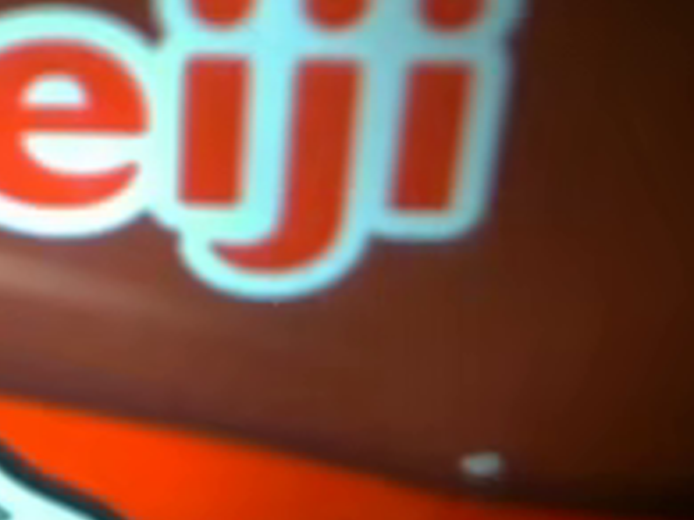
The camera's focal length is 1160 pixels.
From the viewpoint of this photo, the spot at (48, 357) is 2 in away.
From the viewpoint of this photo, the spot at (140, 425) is 2 in away.
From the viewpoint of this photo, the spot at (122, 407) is 2 in away.
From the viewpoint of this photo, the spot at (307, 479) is 2 in away.
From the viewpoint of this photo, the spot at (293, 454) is 2 in away.
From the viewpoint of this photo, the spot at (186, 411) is 2 in away.
